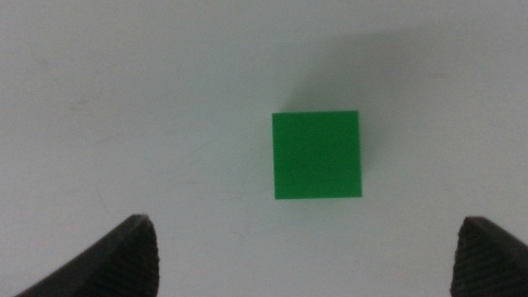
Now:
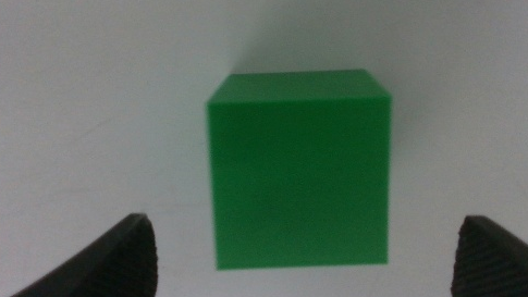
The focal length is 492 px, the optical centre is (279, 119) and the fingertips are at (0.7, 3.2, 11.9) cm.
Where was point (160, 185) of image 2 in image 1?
[236, 180]
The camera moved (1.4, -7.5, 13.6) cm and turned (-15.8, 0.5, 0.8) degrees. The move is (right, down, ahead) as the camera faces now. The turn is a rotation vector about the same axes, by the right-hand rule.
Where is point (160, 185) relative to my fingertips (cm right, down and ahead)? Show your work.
Match in image 1: (236, 180)
Lens distortion: small
Without the rotation = (236, 180) rotated by (15.8, -0.5, -0.8) degrees = (231, 44)
Disparity in y = 44 - 185 = -141 px
Pixels from centre = 44 - 119 = -75 px
Depth = (focal length * move down - pixels from centre * move ahead) / disparity = (492 * (-7.5) - (-75) * 13.6) / (-141) = (-3690 - (-1020)) / (-141) = -2670 / (-141) = 18.9 cm
Right of the camera = (x - centre x) * depth / focal length = (160 - 279) * 18.9 / 492 = -4.6 cm
Down from the camera = (y - centre y) * depth / focal length = (185 - 119) * 18.9 / 492 = 2.5 cm
Offset = (right, down, depth) - fingertips = (-4.6, 2.5, 18.9) - (0.7, 3.2, 11.9) = (-5.3, -0.7, 7.0) cm
Between the fingers? no
